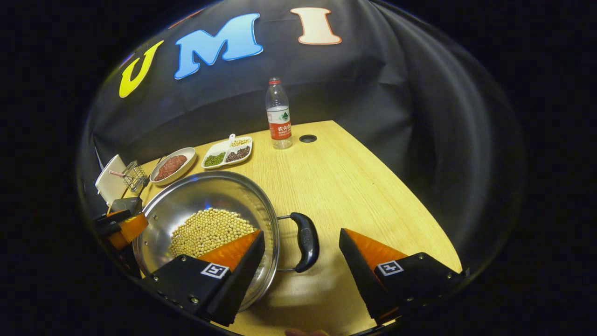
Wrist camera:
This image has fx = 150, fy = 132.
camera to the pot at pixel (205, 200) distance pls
0.24 m
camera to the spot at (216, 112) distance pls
0.46 m
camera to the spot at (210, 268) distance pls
0.06 m
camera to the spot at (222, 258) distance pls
0.08 m
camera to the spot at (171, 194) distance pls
0.21 m
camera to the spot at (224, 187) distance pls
0.23 m
